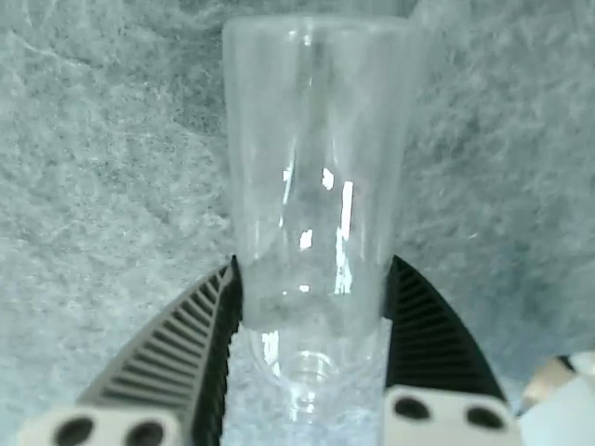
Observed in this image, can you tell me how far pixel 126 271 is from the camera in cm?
19.6

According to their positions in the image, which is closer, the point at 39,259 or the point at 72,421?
the point at 72,421

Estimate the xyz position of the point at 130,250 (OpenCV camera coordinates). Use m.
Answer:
(-0.072, 0.014, 0.191)

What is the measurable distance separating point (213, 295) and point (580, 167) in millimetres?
153

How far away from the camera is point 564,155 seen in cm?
16.7

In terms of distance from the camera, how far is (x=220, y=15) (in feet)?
0.500

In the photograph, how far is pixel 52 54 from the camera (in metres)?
0.160

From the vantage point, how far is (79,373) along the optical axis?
22.5cm

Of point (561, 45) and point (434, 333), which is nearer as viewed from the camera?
point (434, 333)

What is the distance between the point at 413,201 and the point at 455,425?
0.116m

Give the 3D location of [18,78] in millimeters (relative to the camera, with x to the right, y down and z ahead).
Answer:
(-105, -55, 164)

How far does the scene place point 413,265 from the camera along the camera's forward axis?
0.189 meters

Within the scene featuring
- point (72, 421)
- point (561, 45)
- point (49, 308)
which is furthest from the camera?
point (49, 308)

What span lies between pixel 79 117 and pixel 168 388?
0.128 meters

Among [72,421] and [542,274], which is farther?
[542,274]

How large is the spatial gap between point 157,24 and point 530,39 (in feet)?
0.440

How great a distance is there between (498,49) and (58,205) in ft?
0.615

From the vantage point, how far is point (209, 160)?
6.82 inches

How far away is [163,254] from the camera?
19.1 cm

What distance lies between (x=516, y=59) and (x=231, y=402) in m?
0.206

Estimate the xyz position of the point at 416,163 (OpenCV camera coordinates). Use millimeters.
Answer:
(52, -22, 171)

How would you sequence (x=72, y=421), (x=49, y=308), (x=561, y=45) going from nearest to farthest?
(x=72, y=421)
(x=561, y=45)
(x=49, y=308)

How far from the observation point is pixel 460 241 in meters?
0.182
